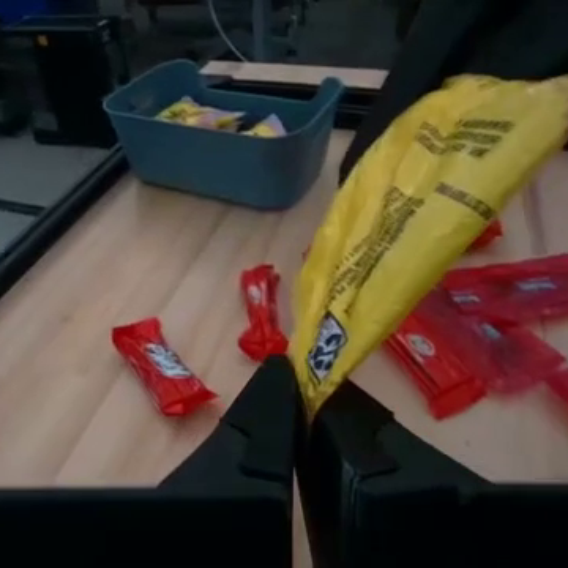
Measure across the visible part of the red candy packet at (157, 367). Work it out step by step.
True size ≈ 2.6 cm
Opposite edges: (142, 379), (176, 354)
Size in pixels = sqrt((176 - 142)^2 + (379 - 354)^2) = 42 px
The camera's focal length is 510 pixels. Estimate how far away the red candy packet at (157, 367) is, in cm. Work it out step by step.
Distance = focal length * true size / size in pixels = 510 * 2.6 / 42 = 31.6 cm
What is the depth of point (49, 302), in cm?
39.5
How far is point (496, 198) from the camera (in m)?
0.070
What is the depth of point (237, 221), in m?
0.455
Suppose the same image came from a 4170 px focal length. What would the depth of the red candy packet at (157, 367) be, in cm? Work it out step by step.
Distance = focal length * true size / size in pixels = 4170 * 2.6 / 42 = 258.1 cm
